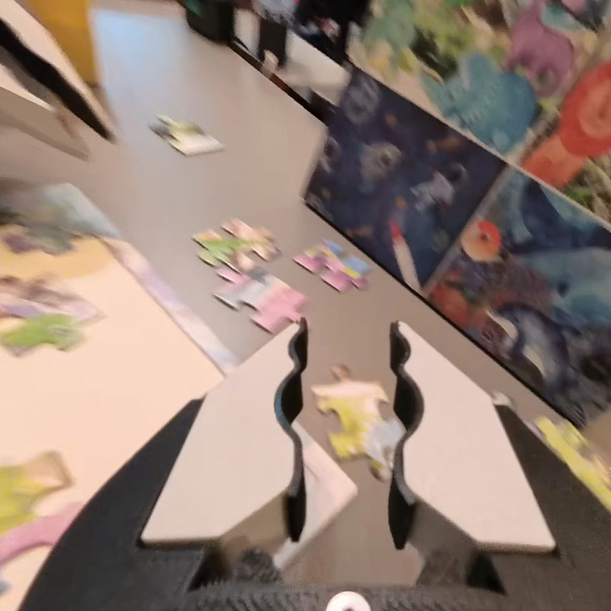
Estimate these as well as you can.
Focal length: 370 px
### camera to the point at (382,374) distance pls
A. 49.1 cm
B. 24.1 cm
B

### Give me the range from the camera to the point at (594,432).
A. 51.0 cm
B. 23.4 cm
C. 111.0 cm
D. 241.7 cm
B

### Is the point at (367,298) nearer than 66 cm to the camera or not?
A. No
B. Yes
B

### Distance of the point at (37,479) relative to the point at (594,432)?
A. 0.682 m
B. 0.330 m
B

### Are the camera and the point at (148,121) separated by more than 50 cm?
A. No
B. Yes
A

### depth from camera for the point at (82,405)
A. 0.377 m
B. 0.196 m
B

